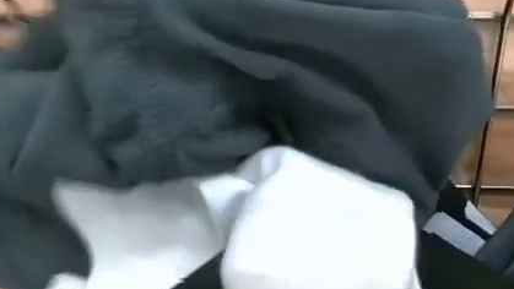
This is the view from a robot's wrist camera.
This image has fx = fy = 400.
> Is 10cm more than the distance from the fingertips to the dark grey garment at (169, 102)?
yes
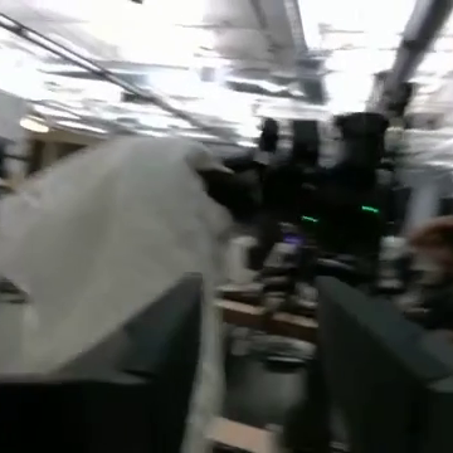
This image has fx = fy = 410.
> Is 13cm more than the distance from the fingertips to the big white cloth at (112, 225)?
no
